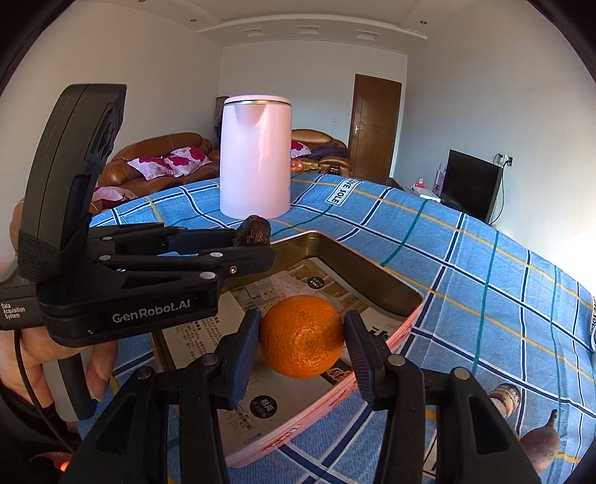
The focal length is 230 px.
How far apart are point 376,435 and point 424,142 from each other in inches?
134.11

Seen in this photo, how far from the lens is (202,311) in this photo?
87 mm

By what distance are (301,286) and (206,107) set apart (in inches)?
173.98

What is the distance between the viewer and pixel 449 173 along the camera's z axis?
1648 millimetres

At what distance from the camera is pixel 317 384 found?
15.1 cm

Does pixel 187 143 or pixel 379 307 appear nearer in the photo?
pixel 379 307

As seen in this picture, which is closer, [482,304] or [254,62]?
[482,304]

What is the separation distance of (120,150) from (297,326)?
3.132 metres

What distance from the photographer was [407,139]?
3220 mm

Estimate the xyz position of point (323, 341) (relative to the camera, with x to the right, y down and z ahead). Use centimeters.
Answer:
(1.1, 4.2, 10.7)

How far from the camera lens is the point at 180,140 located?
254.9cm

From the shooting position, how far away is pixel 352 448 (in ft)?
0.355

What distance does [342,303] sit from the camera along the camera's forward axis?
0.230m

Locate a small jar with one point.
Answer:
(504,396)

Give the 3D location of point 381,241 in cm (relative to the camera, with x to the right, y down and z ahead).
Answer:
(12.8, -2.4, 34.9)

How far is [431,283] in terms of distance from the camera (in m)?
0.267

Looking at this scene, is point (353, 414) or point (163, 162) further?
point (163, 162)

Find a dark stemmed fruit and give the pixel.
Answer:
(539,443)

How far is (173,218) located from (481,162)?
1823 mm

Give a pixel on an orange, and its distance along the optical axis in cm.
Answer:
[301, 337], 10.6 cm
